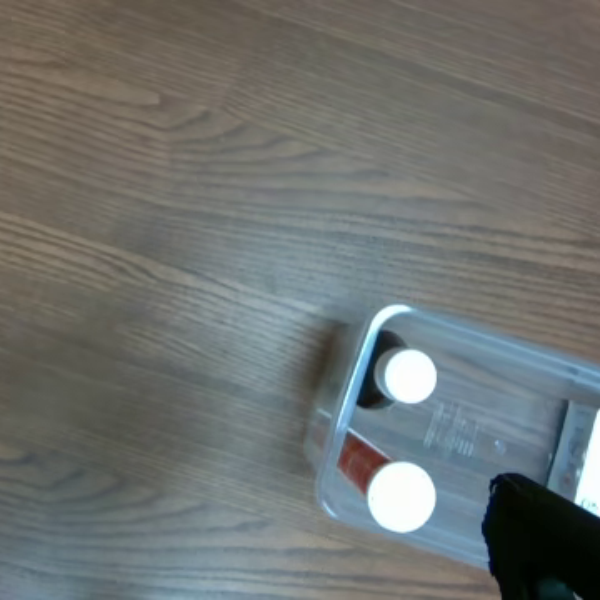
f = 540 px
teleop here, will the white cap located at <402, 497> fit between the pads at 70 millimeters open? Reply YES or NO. YES
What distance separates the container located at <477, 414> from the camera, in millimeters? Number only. 417
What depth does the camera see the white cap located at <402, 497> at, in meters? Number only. 0.267
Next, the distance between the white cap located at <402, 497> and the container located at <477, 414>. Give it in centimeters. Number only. 18.5
